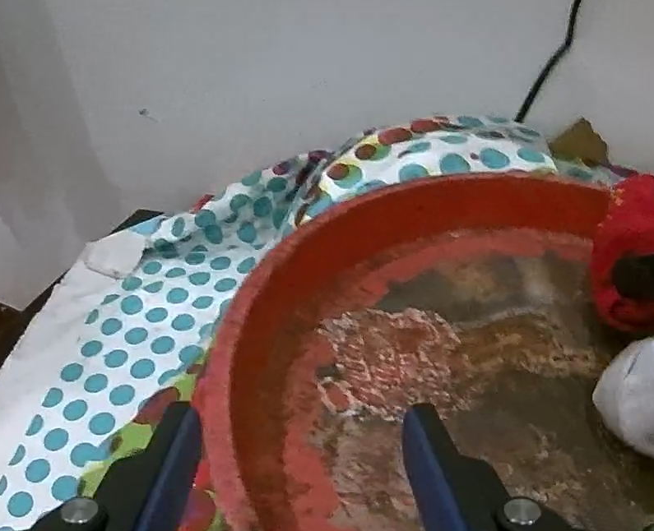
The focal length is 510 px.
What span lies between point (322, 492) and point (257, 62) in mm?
459

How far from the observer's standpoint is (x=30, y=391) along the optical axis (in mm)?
411

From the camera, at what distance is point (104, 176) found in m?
0.69

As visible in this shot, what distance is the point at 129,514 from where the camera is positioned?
0.07 meters

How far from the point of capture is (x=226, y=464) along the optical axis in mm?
152

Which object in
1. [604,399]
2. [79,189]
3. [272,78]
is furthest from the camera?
[79,189]

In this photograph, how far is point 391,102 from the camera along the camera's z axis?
48.9 centimetres

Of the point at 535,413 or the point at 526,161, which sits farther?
the point at 526,161

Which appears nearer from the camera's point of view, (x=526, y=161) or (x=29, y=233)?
(x=526, y=161)

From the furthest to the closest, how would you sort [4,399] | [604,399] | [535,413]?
1. [4,399]
2. [535,413]
3. [604,399]

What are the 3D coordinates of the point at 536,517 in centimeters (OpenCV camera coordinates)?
(3.6, 4.2, 7.3)

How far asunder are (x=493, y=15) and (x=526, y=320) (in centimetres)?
29.6

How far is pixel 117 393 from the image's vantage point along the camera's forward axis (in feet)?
1.36

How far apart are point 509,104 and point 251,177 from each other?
281 mm

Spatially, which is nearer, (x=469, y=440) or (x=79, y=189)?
(x=469, y=440)

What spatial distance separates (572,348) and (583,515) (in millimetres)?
98

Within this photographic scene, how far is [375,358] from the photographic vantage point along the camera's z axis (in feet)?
0.79

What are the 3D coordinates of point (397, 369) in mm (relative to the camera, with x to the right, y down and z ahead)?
(34, 49, 235)

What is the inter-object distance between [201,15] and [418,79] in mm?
247

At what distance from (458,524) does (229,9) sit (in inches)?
21.05

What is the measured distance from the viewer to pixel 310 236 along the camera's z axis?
0.27 metres

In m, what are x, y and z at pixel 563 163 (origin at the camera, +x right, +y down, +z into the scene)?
(0.218, -0.094, 0.424)

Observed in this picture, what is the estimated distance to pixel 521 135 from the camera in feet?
1.35
